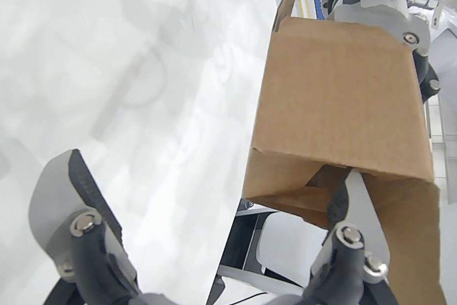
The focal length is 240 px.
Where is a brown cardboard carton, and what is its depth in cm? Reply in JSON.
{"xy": [339, 100], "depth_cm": 11.2}
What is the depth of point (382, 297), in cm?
7.4
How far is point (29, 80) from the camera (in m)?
0.16
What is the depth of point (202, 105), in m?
0.34
